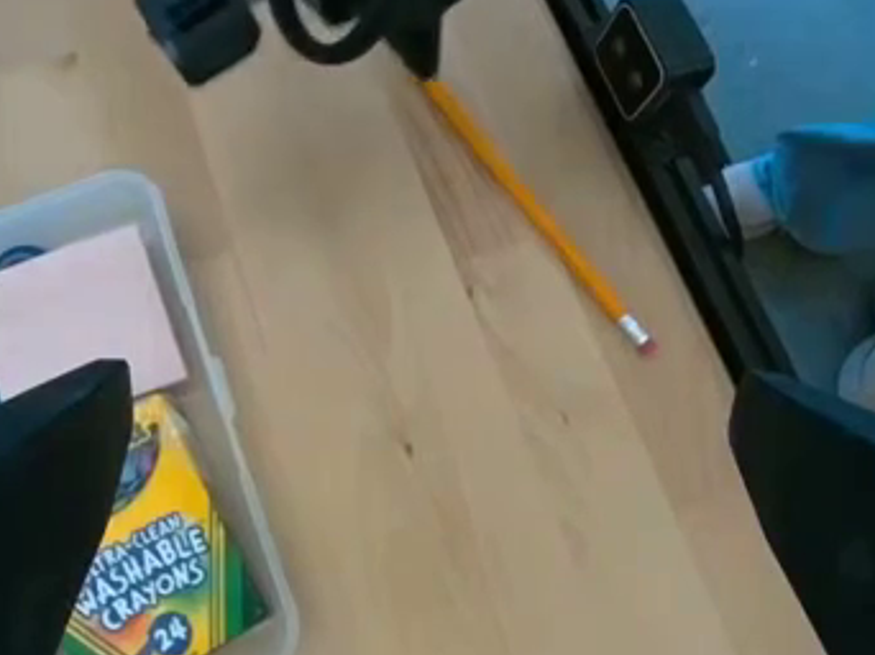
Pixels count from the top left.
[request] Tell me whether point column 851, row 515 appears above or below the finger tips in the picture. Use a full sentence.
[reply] Point column 851, row 515 appears below the finger tips in the picture.
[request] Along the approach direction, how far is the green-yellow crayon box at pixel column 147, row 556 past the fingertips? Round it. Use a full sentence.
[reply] Looking down the gripper's axis, the fingertips are behind the green-yellow crayon box at pixel column 147, row 556 by 16 centimeters.
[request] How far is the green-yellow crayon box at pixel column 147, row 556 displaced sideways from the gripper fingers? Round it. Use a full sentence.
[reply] Laterally, the green-yellow crayon box at pixel column 147, row 556 lies away from the gripper tips by 9 centimeters left.
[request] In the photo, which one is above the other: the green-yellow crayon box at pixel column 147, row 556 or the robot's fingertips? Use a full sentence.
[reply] The robot's fingertips appear above the green-yellow crayon box at pixel column 147, row 556 in the photo.
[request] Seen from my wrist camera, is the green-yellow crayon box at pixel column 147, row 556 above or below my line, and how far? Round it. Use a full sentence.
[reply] In the eye-in-hand camera, the up/down gap between the gripper's aim and the green-yellow crayon box at pixel column 147, row 556 is 16 centimeters down.
